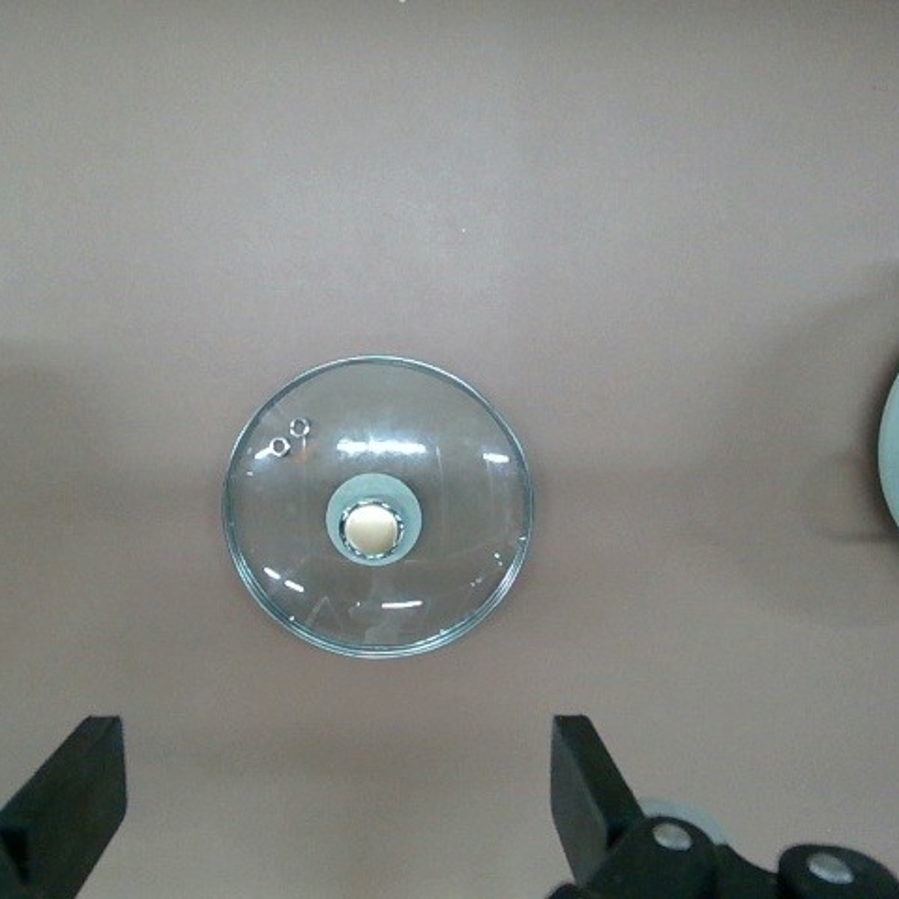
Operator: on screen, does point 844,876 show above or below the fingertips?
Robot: below
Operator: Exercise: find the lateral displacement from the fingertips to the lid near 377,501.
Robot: right by 0.3 centimeters
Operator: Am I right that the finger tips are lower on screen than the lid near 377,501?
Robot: yes
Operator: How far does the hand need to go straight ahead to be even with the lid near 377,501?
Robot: around 36.2 centimeters
